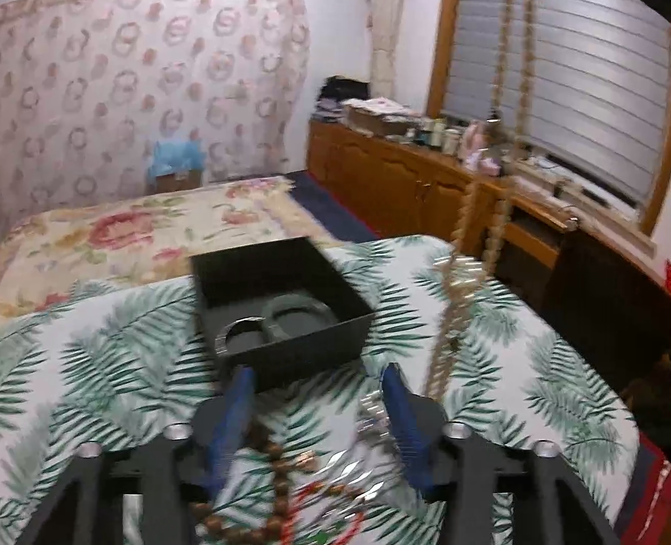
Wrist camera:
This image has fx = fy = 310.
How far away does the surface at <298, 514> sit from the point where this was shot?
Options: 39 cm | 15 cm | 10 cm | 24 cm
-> 15 cm
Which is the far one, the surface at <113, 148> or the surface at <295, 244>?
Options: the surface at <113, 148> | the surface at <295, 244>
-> the surface at <113, 148>
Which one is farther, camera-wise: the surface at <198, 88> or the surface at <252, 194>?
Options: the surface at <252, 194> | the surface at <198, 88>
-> the surface at <198, 88>
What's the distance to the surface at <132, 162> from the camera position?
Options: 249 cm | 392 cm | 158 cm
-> 158 cm
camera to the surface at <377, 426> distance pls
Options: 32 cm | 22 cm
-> 22 cm
